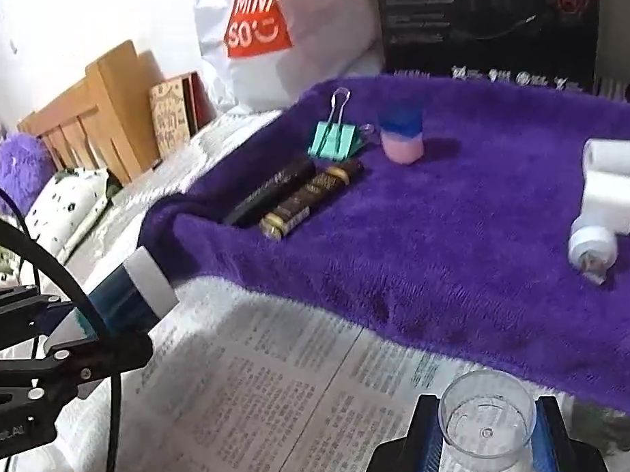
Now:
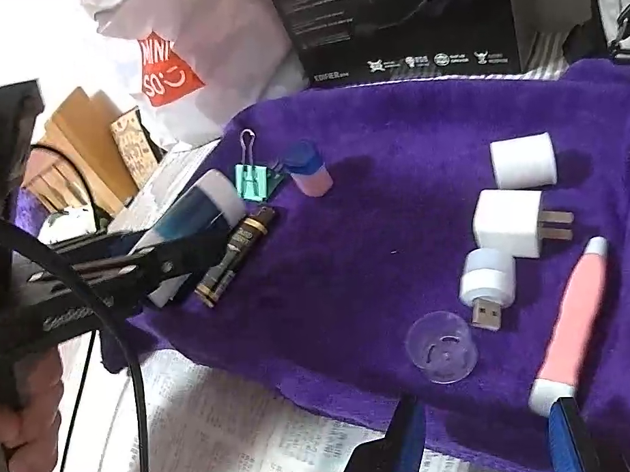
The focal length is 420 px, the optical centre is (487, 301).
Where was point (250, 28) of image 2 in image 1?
[346, 9]
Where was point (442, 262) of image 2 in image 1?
[534, 230]
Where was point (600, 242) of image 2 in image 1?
out of view
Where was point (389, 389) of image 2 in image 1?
[489, 325]
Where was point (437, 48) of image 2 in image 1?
[521, 67]
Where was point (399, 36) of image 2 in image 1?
[488, 49]
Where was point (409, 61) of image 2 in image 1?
[492, 74]
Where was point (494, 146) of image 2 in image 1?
[591, 142]
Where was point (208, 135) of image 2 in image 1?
[274, 103]
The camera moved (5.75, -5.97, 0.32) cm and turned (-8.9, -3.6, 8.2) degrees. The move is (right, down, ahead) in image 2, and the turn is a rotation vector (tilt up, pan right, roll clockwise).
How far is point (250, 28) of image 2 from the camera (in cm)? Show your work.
Same point in image 1: (346, 9)
Lens distortion: too large to triangulate
Estimated depth ≈ 27.4 cm
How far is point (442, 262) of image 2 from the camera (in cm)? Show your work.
Same point in image 1: (534, 230)
Lens distortion: small
Without the rotation = (534, 230) rotated by (8.9, 3.6, -8.2) degrees = (547, 151)
Disparity in y = 151 - 262 = -111 px
Pixels from centre = 151 - 301 = -150 px
Depth = (focal length × move down - pixels from centre × move ahead) / disparity = (420 × (-5.97) - (-150) × 0.32) / (-111) = (-2507.4 - (-48)) / (-111) = -2459.4 / (-111) = 22.2 cm
